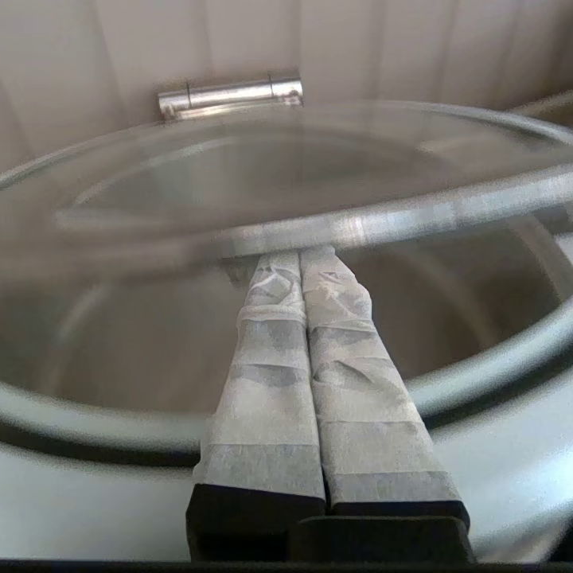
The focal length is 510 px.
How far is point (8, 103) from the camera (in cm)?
38.3
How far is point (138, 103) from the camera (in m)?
0.420
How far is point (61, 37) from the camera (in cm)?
37.0
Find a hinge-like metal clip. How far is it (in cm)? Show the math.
Location: (230, 91)
Edge pixels: (159, 106), (302, 87)
Span in pixels = sqrt((302 - 159)^2 + (106 - 87)^2) = 144 px
True span ≈ 12.6 cm
Depth = focal length * true span / span in pixels = 510 * 12.6 / 144 = 44.6 cm
